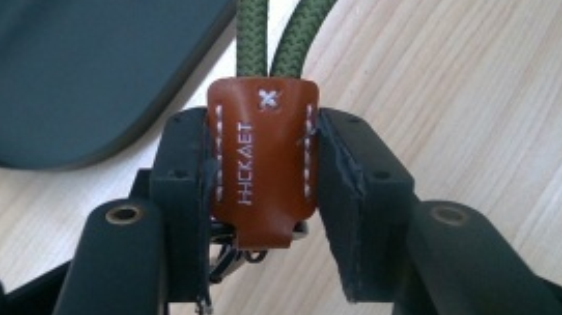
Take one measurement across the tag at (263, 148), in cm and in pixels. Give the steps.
True size ≈ 3.6 cm
Edges: (263, 77), (263, 249)
Size in the image = 249 − 77 = 172 px
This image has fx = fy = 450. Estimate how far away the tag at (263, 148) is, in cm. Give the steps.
Depth = focal length × true size / size in the image = 450 × 3.6 / 172 = 9.4 cm
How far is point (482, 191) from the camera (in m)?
0.242
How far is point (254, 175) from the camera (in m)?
0.093
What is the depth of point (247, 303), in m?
0.242
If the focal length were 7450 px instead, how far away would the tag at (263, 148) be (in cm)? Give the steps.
Depth = focal length × true size / size in the image = 7450 × 3.6 / 172 = 155.9 cm
